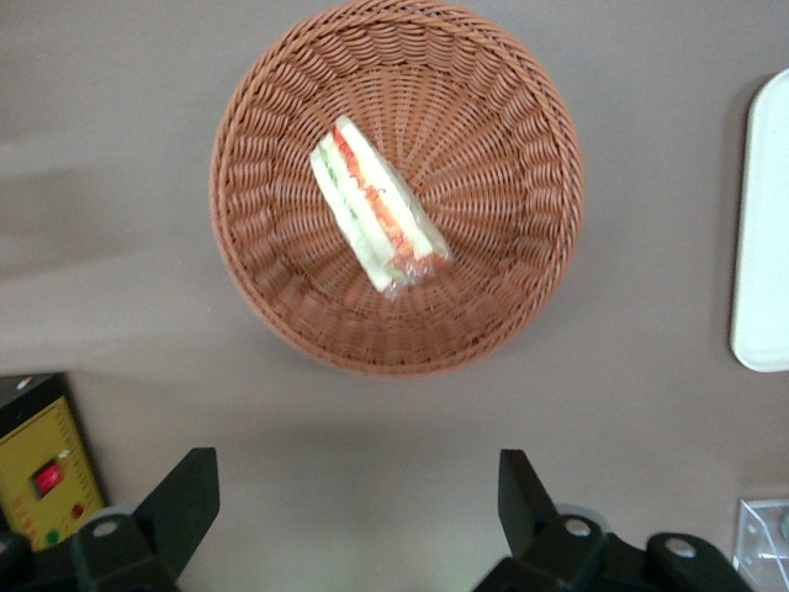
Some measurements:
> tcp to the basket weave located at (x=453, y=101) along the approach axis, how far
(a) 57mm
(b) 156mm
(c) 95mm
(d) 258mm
d
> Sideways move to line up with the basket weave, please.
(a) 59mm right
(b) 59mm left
a
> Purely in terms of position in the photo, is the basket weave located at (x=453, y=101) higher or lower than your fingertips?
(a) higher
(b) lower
a
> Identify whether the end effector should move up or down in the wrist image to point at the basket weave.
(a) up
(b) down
a
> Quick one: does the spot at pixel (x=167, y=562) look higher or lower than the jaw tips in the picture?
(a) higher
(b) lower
b
